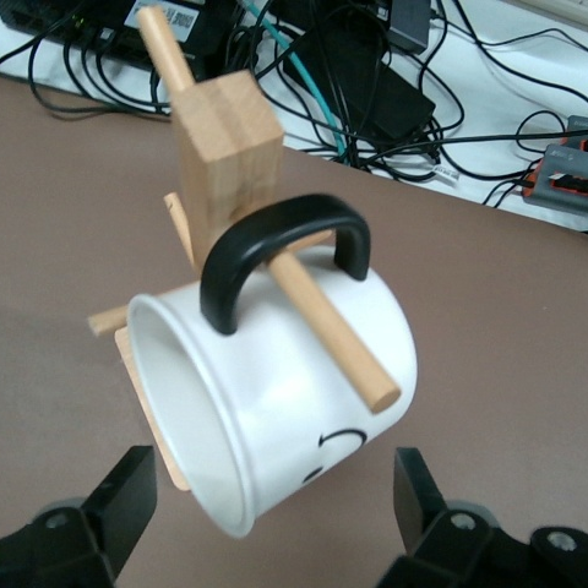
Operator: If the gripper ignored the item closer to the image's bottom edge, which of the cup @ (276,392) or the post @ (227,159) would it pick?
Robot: The post.
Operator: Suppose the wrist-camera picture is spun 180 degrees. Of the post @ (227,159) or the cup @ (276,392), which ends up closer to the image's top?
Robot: The cup.
